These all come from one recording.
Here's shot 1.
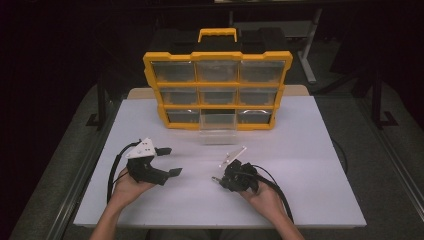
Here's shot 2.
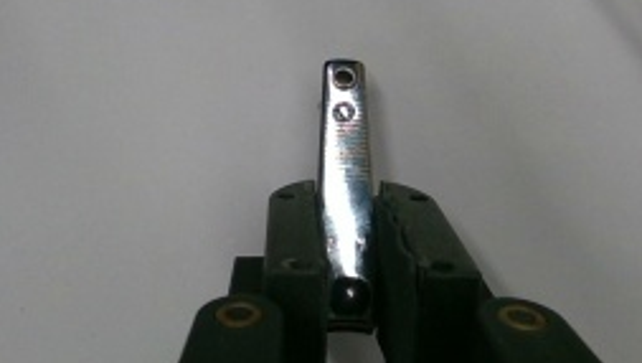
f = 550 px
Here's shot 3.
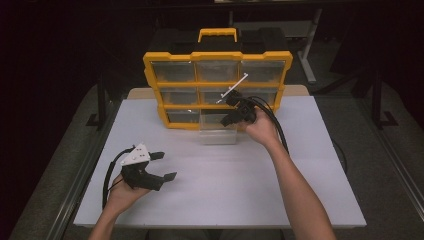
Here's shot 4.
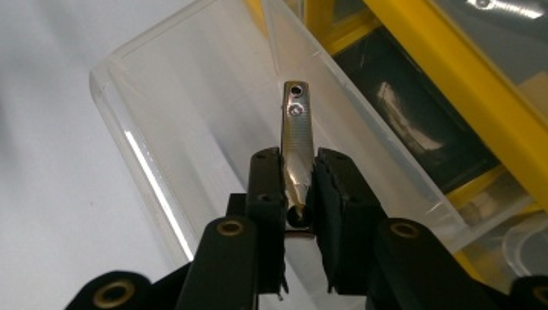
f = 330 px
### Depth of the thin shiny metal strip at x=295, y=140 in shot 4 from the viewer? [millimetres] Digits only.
94

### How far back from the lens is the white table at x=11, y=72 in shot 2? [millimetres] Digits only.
134

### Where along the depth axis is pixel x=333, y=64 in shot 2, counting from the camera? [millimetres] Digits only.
104

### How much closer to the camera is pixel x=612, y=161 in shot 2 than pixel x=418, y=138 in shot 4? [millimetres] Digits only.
79

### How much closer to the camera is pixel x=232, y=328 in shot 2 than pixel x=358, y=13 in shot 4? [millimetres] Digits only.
130

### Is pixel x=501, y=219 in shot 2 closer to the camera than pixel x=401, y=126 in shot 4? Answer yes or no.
Yes

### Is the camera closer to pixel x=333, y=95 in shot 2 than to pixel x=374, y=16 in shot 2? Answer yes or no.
Yes

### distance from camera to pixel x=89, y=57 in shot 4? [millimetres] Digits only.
249

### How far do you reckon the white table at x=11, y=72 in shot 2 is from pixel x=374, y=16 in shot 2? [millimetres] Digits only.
92

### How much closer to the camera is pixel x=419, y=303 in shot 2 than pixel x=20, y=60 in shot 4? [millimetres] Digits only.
184

